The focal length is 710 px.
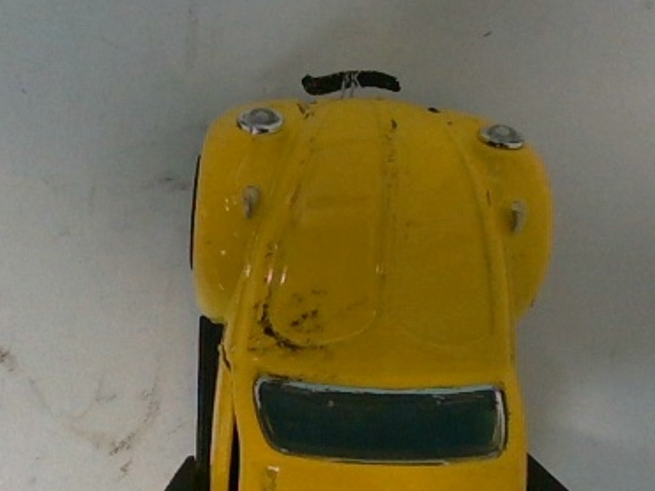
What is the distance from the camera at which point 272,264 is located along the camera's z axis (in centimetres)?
8.0

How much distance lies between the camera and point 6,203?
0.336 ft

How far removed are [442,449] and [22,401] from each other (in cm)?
6.7

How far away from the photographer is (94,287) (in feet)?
0.346

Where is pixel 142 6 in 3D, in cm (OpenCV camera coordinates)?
(-2.7, -3.4, 10.2)

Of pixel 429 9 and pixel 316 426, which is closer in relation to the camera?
pixel 316 426

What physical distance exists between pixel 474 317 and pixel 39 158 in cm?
6.6

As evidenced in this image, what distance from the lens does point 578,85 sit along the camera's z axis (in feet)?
0.375

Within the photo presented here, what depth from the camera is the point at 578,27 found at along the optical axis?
113 millimetres

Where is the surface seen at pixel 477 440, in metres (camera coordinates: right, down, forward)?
(0.017, 0.022, 0.078)

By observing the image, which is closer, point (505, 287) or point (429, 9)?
point (505, 287)

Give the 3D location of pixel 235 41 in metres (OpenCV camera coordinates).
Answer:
(-0.013, -0.029, 0.104)

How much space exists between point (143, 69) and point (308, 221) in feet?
0.132

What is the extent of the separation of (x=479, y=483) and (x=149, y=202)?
61 mm

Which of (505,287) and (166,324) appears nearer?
(505,287)

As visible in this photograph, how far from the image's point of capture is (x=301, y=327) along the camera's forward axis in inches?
3.11

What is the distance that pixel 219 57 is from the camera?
0.104m

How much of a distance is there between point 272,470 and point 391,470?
1.3 centimetres

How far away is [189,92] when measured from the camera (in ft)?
0.341

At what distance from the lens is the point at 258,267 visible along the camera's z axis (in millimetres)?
80

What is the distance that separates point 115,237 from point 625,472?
96mm
